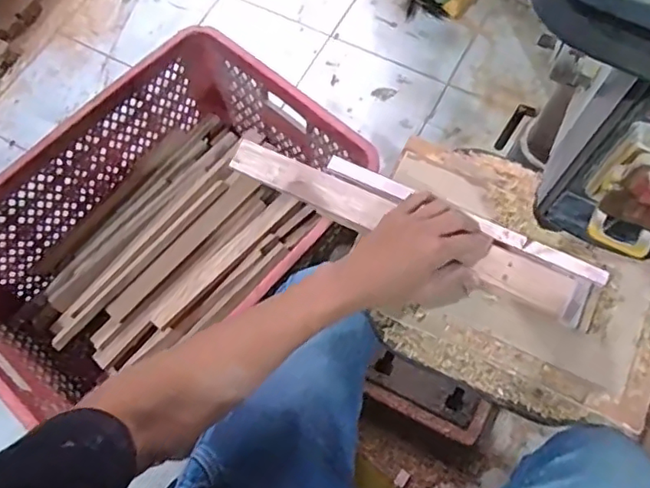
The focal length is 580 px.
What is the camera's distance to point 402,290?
537mm

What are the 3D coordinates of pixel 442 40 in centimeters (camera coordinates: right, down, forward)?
(26.8, -46.6, 133.8)

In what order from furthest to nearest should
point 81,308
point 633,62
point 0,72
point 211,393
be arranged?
point 0,72 > point 81,308 > point 211,393 > point 633,62

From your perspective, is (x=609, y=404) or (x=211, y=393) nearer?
(x=211, y=393)

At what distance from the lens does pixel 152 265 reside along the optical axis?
3.017 feet

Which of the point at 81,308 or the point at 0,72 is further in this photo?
the point at 0,72

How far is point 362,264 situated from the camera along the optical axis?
524 mm

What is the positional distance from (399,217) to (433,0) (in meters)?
0.979

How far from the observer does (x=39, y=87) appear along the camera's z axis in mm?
1285

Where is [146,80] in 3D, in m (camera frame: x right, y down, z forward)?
(-0.296, -0.271, 0.935)

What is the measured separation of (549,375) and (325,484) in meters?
0.243

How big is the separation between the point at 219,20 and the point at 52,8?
1.339 ft

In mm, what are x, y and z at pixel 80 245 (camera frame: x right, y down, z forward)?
(-443, 2, 1020)

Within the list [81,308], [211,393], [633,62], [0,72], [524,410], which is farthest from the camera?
[0,72]

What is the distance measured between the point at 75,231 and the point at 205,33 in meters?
0.420

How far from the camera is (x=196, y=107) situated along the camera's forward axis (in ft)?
3.555

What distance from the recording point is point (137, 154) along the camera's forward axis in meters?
1.045

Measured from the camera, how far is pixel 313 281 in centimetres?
51.7

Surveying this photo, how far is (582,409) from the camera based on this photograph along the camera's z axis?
577 millimetres

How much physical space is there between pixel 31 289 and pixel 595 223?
1001mm

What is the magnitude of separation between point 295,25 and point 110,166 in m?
0.607

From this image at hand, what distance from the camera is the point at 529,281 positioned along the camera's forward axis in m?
0.570
